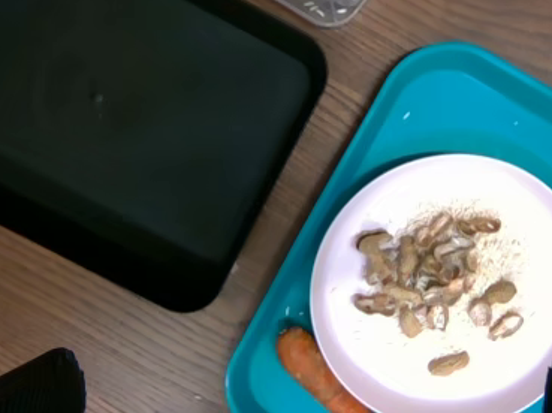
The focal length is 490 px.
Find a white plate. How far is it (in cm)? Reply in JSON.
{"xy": [465, 400], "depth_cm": 33.7}
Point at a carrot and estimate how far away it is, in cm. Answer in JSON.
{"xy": [299, 353], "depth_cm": 31.3}
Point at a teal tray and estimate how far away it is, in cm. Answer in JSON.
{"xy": [458, 105], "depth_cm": 32.2}
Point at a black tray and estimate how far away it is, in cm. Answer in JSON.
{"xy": [69, 86], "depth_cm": 32.0}
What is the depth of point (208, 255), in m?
0.332
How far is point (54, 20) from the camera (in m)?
0.316
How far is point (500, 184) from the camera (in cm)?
31.7
